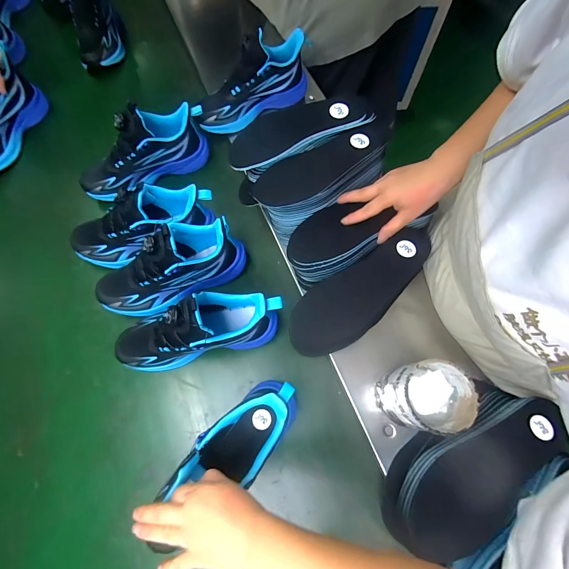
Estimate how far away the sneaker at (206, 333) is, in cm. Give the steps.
Edge pixels: (114, 349), (282, 305)
Real span across the view ≈ 26.3 cm
Span in pixels = √((282 - 114)² + (349 - 305)²) = 174 px
Focal length ≈ 300 px
Depth = focal length · real span / span in pixels = 300 · 26.3 / 174 = 45.3 cm
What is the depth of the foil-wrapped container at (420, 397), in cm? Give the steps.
Edge pixels: (374, 397), (479, 397)
Real span across the view ≈ 13.8 cm
Span in pixels = 479 - 374 = 105 px
Depth = focal length · real span / span in pixels = 300 · 13.8 / 105 = 39.4 cm
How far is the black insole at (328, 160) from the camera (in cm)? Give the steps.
Edge pixels: (252, 195), (389, 133)
Real span across the view ≈ 21.7 cm
Span in pixels = √((389 - 252)² + (195 - 133)²) = 150 px
Depth = focal length · real span / span in pixels = 300 · 21.7 / 150 = 43.4 cm
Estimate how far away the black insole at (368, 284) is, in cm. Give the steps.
Edge pixels: (289, 339), (430, 249)
Real span across the view ≈ 23.8 cm
Span in pixels = √((430 - 289)² + (339 - 249)²) = 167 px
Depth = focal length · real span / span in pixels = 300 · 23.8 / 167 = 42.8 cm
